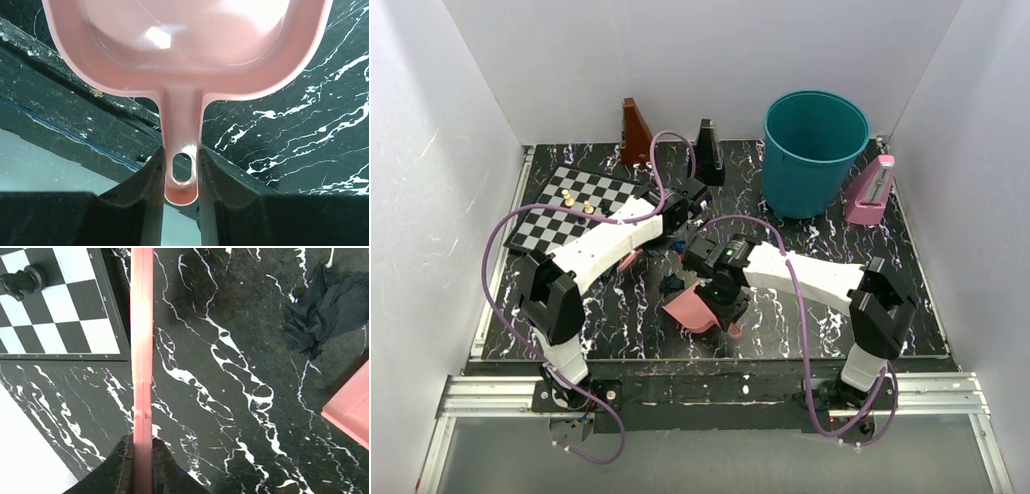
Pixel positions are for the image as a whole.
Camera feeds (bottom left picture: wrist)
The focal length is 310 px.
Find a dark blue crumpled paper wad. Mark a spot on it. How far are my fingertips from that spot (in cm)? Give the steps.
Where the fingertips would meet: at (143, 445), depth ≈ 14.9 cm
Dark blue crumpled paper wad: at (335, 305), depth ≈ 19.4 cm
Forward = object depth − fingertip depth = 19.4 − 14.9 = 4.5 cm
Right of the fingertips ≈ 12.2 cm
Down from the fingertips ≈ -8.3 cm
Straight-line distance = √(forward² + right² + down²) = √(4.5² + 12.2² + (-8.3)²) = 15.4 cm
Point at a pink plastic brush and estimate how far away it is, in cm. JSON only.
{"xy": [141, 335], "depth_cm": 13.3}
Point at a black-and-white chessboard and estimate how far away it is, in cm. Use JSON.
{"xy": [42, 288], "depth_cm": 28.9}
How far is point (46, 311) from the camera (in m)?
0.312
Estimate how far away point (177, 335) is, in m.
0.280
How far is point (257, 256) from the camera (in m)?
0.210
